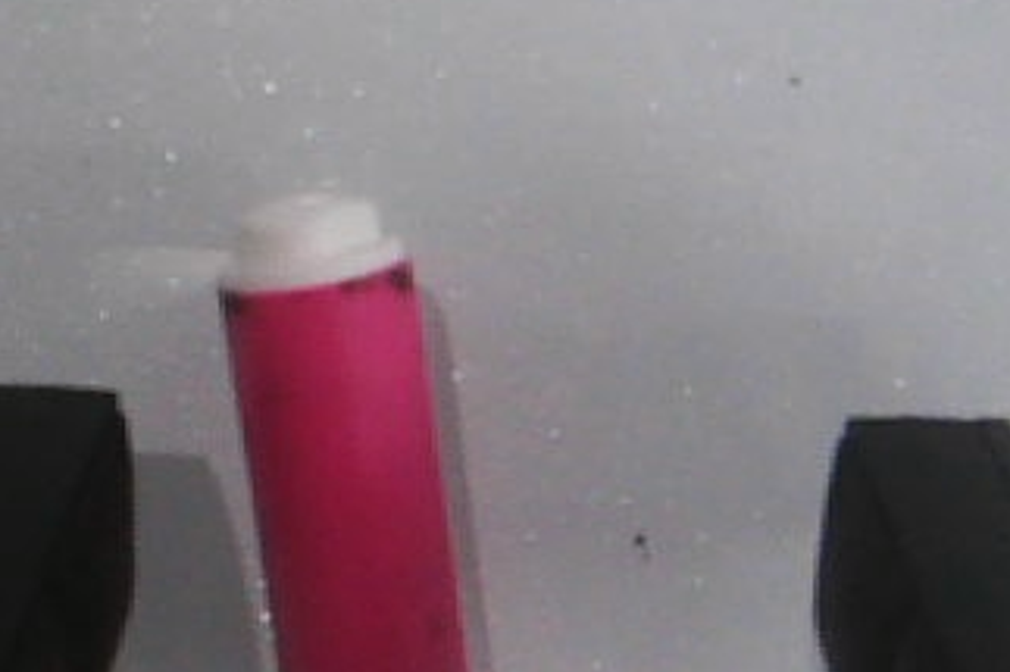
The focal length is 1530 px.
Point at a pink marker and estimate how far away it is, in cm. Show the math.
Position in the image: (320, 304)
Endpoints: (272, 606), (455, 579)
Apparent size = sqrt((455 - 272)^2 + (606 - 579)^2) = 185 px
Physical size ≈ 1.5 cm
Depth = focal length * physical size / apparent size = 1530 * 1.5 / 185 = 12.4 cm
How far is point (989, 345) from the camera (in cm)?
13.2
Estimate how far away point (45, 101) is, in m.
0.131
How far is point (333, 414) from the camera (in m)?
0.119
